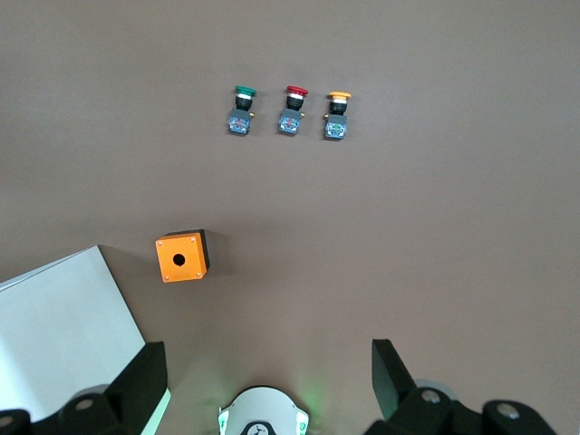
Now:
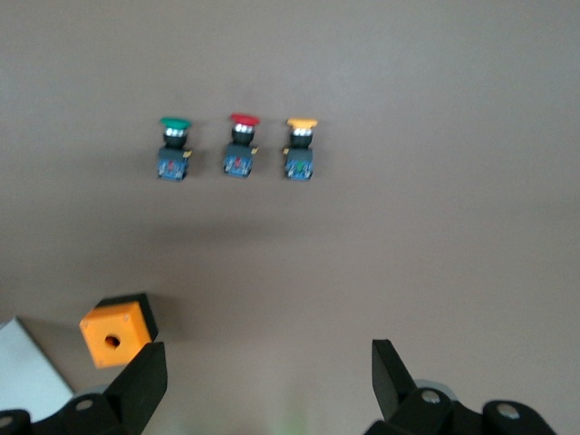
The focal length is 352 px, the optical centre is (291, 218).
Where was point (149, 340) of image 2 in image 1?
[204, 268]
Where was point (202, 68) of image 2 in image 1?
[268, 52]
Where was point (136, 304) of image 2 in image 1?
[198, 234]
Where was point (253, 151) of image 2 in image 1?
[301, 115]
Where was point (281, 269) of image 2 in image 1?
[315, 214]
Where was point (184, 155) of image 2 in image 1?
[249, 115]
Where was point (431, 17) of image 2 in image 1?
[437, 24]
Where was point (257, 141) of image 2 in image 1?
[305, 108]
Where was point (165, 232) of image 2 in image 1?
[226, 178]
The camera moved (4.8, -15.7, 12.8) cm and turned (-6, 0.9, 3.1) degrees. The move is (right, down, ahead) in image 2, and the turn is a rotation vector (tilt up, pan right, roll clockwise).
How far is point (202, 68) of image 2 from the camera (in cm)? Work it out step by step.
Match in image 1: (268, 52)
Lens distortion: small
With the camera's turn undone = (268, 52) rotated by (6, -0.9, -3.1) degrees = (250, 6)
Disparity in y = 6 - 68 = -62 px
Pixels from centre = 6 - 218 = -212 px
Depth = (focal length · move down - pixels from centre · move ahead) / disparity = (352 · (-15.7) - (-212) · 12.8) / (-62) = (-5526.4 - (-2713.6)) / (-62) = -2812.8 / (-62) = 45.4 cm
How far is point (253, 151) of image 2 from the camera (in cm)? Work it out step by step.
Match in image 1: (301, 115)
Lens distortion: small
With the camera's turn undone = (301, 115) rotated by (6, -0.9, -3.1) degrees = (289, 73)
Disparity in y = 73 - 151 = -78 px
Pixels from centre = 73 - 218 = -145 px
Depth = (focal length · move down - pixels from centre · move ahead) / disparity = (352 · (-15.7) - (-145) · 12.8) / (-78) = (-5526.4 - (-1856)) / (-78) = -3670.4 / (-78) = 47.1 cm
